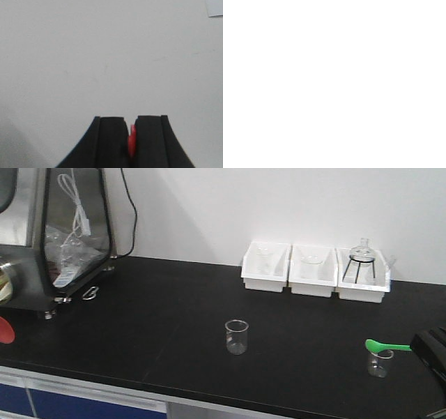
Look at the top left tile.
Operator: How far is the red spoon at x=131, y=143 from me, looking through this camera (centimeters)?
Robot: roughly 9.3 centimeters
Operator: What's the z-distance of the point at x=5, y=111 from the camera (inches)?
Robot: roughly 46.6 inches
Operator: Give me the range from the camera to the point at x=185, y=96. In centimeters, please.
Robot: roughly 123.8 centimeters
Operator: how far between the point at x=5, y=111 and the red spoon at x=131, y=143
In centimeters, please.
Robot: roughly 117.4 centimeters
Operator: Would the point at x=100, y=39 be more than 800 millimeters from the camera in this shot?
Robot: yes
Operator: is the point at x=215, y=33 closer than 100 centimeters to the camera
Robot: no
